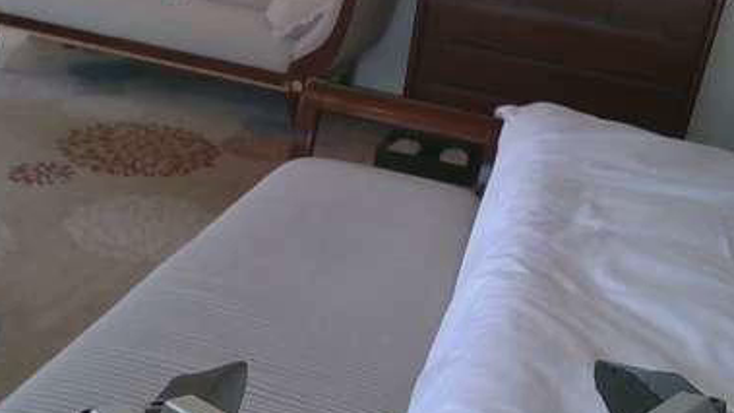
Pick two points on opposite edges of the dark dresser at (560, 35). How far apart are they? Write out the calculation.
Physical size ≈ 113.6 cm
Opposite edges: (417, 15), (707, 56)
Size in the image = √((707 - 417)² + (56 - 15)²) = 293 px
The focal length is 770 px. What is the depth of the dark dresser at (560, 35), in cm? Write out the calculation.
Depth = focal length · physical size / size in the image = 770 · 113.6 / 293 = 298.5 cm
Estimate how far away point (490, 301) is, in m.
0.894
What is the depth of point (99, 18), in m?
3.220
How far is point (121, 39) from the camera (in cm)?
322.1
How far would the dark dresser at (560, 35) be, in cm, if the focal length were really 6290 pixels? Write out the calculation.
Depth = focal length · physical size / size in the image = 6290 · 113.6 / 293 = 2438.7 cm
